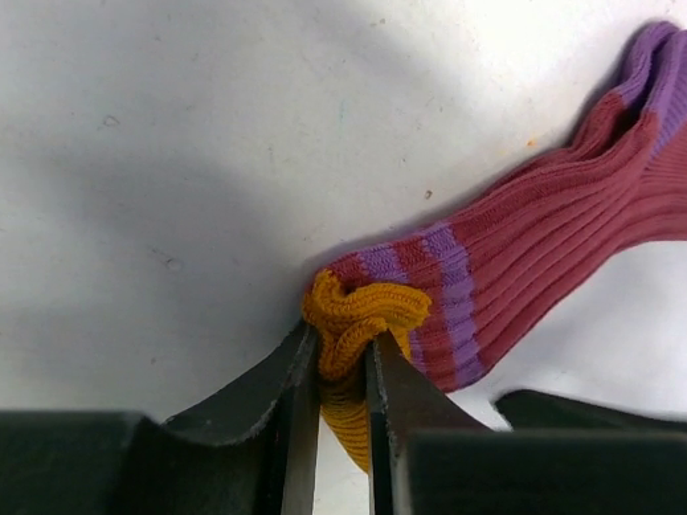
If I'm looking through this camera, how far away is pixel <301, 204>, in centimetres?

13.1 centimetres

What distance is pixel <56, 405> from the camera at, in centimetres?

12.1 centimetres

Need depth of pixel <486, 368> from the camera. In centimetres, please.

18.4 centimetres

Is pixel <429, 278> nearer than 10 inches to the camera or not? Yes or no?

yes

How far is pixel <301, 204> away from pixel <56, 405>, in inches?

2.9 inches

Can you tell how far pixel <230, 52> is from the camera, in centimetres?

10.4 centimetres

